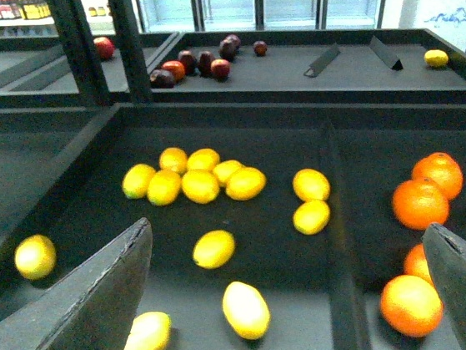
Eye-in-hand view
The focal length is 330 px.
**how wide the mango is?**
About 58 mm

**Next: overall length of the mango.**
About 84 mm

**Order the lemon and the mango by distance to the camera: which is closest?**
The mango

